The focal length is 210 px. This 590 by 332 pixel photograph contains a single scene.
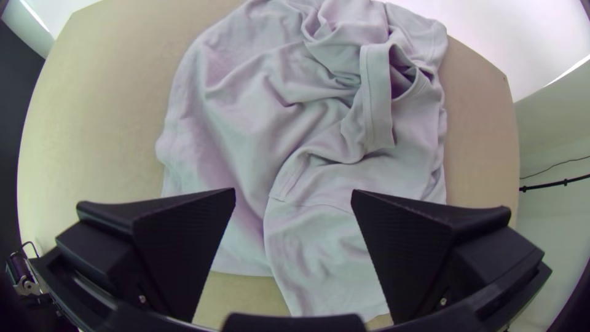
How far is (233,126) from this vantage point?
0.194 metres

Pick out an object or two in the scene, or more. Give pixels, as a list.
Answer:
- hemmed band (376, 101)

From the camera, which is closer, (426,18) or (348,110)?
(348,110)

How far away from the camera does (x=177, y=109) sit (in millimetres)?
204

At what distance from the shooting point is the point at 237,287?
0.180 m

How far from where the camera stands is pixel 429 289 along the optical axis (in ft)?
0.149

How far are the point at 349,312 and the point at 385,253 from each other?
18.2cm

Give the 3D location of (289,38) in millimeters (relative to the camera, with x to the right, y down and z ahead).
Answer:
(-5, -128, 245)

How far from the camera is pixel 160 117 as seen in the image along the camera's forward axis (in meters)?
0.215

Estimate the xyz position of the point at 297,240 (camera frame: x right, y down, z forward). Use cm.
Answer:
(0.3, 10.0, 19.6)

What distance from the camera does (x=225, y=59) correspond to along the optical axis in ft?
0.736

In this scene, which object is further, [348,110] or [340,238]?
[348,110]

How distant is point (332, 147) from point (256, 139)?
0.253ft

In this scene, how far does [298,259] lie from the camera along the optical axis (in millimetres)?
192

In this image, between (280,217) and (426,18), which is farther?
(426,18)

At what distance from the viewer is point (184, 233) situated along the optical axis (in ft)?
0.208

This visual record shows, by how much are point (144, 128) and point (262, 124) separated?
154 mm

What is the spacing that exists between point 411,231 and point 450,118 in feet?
0.852
